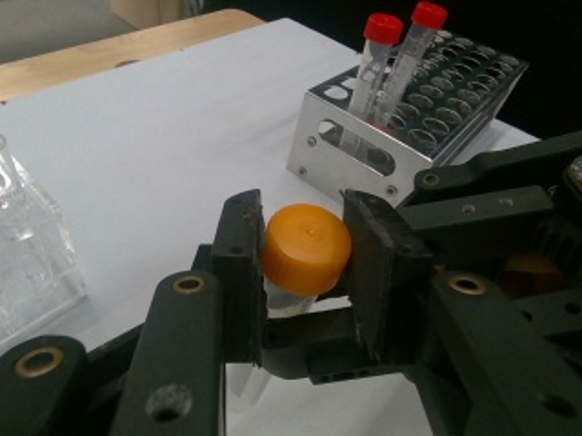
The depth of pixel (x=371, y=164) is 29.2cm.
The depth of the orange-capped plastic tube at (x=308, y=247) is 9.3cm.
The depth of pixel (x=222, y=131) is 35.8cm.
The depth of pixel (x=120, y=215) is 26.9cm.
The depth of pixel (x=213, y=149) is 33.8cm.
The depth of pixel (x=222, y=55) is 45.9cm.
